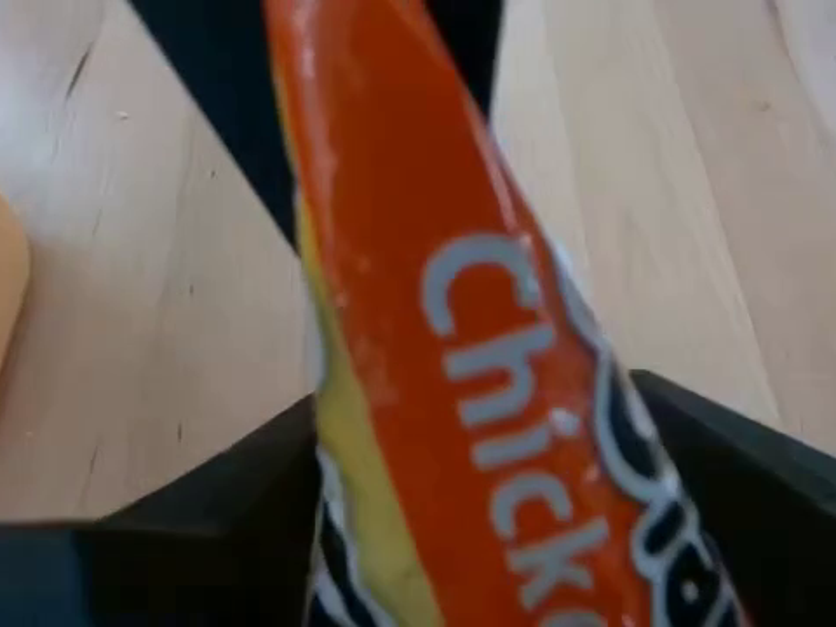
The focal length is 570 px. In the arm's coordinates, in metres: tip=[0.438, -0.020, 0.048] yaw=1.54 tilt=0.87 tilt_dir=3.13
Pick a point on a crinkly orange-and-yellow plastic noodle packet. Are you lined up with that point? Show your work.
Crinkly orange-and-yellow plastic noodle packet: at (462, 349)
Spot straight below the gripper: (468, 476)
Error right in the image ≈ -0.006 m
Error up in the image ≈ -0.012 m (measured parallel to the ground, though from here the point appears above the landing spot)
Image right, in the arm's axes = (cos(yaw), sin(yaw)) = (cos(1.54), sin(1.54)) = (0.031, 1.000)
Image up, in the arm's axes = (-sin(yaw), cos(yaw)) = (-1.000, 0.031)
Move = error right × image right + error up × image up = -0.006 × (0.031, 1.000) + (-0.012) × (-1.000, 0.031) = (0.012, -0.006) m
New position = tip + move = (0.438, -0.020) + (0.012, -0.006) = (0.450, -0.026) m
Length of the move = √(0.012² + (-0.006)²) = 0.013 m
Lined up (within 0.02 m)? 0.013 < 0.02, so yes
